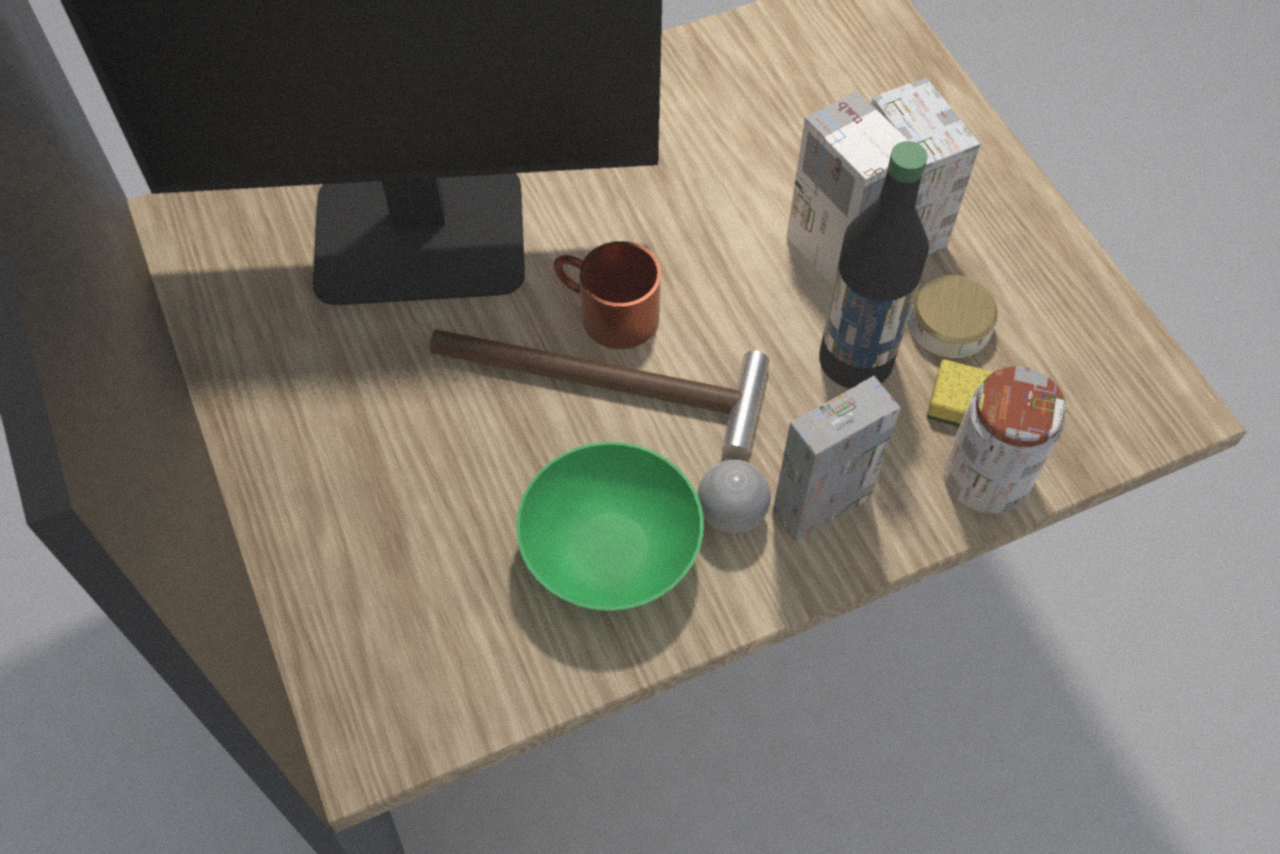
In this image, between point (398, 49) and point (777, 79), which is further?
point (777, 79)

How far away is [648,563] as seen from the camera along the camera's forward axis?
4.030ft

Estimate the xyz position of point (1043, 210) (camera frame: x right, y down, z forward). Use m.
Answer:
(0.438, -0.235, 1.448)

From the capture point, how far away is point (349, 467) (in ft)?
4.21

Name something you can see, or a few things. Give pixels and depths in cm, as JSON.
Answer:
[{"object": "box", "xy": [834, 457], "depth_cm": 113.0}, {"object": "bowl", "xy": [609, 526], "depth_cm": 124.8}]

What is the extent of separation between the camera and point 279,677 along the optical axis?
115.7 cm

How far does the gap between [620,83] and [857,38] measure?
0.45 metres

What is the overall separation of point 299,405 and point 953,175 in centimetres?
68.2

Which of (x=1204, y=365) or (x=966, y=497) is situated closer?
(x=966, y=497)

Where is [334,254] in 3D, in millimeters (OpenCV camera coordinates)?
(-321, -181, 1401)

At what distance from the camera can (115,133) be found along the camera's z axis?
8.471 feet

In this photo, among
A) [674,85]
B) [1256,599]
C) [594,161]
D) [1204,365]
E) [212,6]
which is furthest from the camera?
[1204,365]

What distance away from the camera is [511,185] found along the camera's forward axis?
145.0cm

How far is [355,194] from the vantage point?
4.733ft

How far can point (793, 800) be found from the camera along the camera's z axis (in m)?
1.94

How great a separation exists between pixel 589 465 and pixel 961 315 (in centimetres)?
40.6

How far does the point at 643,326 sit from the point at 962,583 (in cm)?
99.1

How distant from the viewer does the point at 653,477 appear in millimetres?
1245
